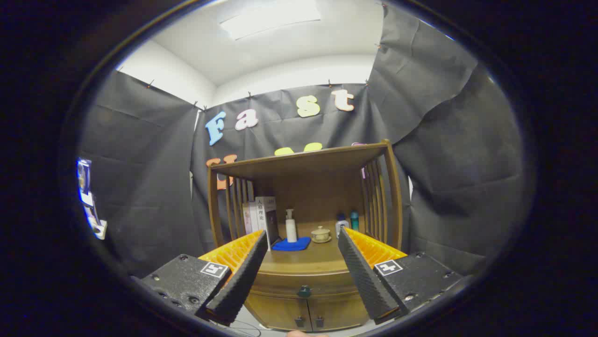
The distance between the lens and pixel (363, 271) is 7.2 cm.
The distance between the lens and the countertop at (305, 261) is 41.9 cm.
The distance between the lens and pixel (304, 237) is 65.7 cm.
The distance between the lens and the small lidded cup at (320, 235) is 58.4 cm.
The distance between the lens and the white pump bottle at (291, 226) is 63.2 cm.
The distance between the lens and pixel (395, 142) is 94.8 cm.
